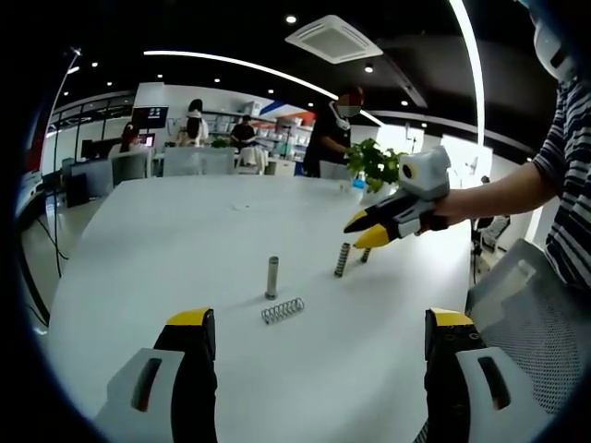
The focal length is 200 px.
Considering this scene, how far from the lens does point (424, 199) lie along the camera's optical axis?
263 mm

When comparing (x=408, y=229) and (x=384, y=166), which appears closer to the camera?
(x=408, y=229)

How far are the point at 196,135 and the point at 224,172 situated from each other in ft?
3.46

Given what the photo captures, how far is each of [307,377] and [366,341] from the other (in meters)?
0.08

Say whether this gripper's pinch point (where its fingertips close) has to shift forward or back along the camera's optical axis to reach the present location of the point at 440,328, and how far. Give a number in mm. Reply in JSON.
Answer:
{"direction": "back", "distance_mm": 42}

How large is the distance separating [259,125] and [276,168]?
219.7cm

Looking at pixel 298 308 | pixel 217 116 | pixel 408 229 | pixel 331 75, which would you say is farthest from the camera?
pixel 217 116

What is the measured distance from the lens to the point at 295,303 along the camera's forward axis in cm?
23.6

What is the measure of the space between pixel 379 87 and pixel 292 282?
164.50 inches

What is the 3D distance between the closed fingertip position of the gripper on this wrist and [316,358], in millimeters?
86

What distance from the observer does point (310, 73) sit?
3053mm

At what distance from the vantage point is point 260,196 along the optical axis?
2.334 ft

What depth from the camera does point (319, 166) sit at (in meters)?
1.60

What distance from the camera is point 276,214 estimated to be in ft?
1.80

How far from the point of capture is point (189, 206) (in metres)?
0.48

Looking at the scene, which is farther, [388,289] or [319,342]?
[388,289]

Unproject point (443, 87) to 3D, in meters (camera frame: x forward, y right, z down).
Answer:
(2.058, 2.154, -2.341)

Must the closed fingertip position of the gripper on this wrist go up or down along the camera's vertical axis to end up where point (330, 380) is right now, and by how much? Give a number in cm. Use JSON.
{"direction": "down", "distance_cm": 8.3}

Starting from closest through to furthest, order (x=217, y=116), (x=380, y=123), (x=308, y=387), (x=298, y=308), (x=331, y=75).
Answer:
(x=308, y=387) < (x=298, y=308) < (x=331, y=75) < (x=217, y=116) < (x=380, y=123)

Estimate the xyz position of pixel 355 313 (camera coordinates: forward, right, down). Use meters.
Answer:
(0.237, 0.055, 0.113)

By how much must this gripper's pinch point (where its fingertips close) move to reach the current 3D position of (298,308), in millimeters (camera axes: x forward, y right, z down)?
(113, -22, 42)

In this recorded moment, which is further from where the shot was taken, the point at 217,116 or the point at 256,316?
the point at 217,116

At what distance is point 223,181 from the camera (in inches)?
34.76

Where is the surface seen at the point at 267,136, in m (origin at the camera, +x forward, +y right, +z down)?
(4.490, -1.187, -2.345)

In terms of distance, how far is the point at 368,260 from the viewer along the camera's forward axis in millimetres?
384

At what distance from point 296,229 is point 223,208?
23.5 centimetres

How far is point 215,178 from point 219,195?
0.38 m
